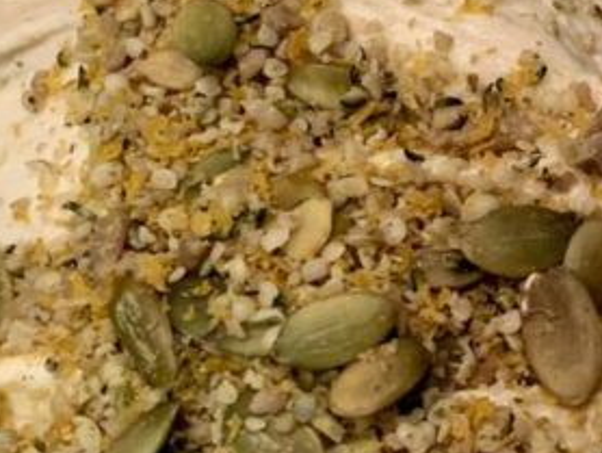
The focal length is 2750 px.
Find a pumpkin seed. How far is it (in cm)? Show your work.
Position in the image: (561, 334)
Endpoints: (548, 274), (579, 404)
Size in the image = √((579 − 548)² + (404 − 274)²) = 134 px
Physical size ≈ 1.3 cm
Depth = focal length × physical size ÷ size in the image = 2750 × 1.3 ÷ 134 = 26.7 cm
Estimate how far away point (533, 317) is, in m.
0.26
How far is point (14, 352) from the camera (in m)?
0.27
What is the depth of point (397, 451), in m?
0.25
